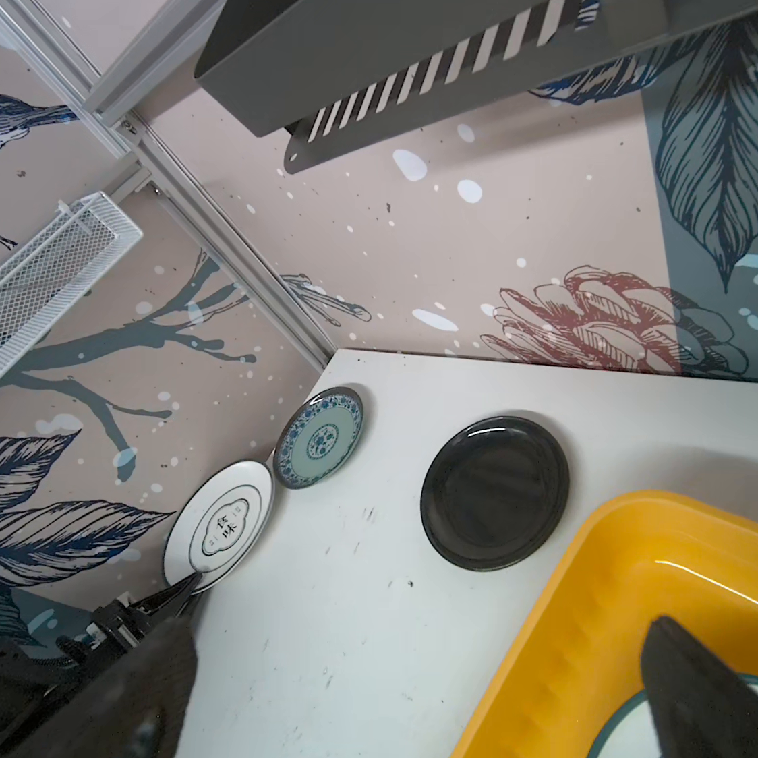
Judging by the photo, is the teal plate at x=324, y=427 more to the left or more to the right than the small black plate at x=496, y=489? left
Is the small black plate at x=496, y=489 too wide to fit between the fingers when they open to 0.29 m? no
